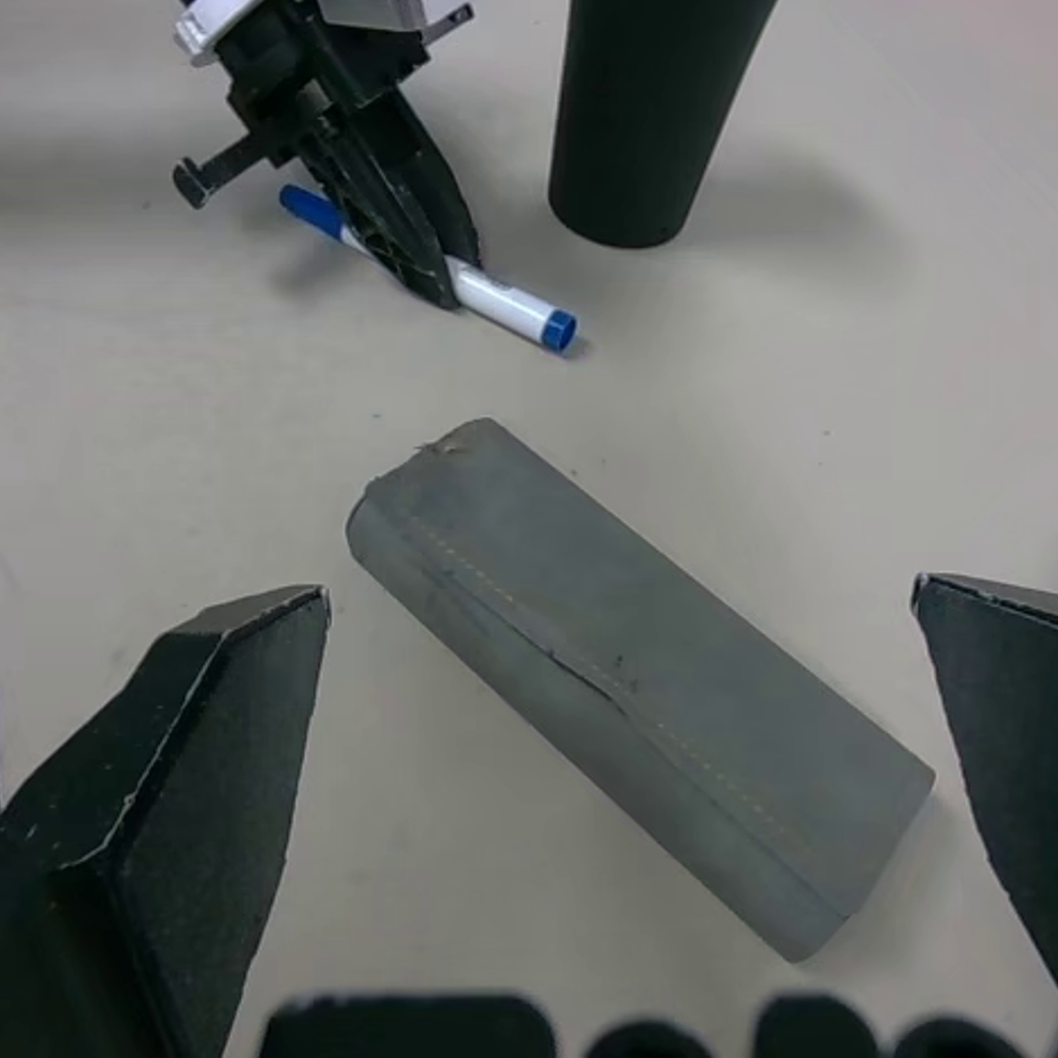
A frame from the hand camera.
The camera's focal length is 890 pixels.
1. Jaw opening for the grey case at (630, 686)? Measure in centimeters. No need to be exact. Reply in plain English.
My estimate is 6 cm.
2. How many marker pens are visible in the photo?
There is one marker pen visible.
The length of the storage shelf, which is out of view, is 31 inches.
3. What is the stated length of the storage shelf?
31 inches
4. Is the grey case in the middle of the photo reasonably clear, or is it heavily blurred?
The grey case is reasonably clear, with its edges and surface details visible.
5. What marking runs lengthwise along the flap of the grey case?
A line of yellowish stitching
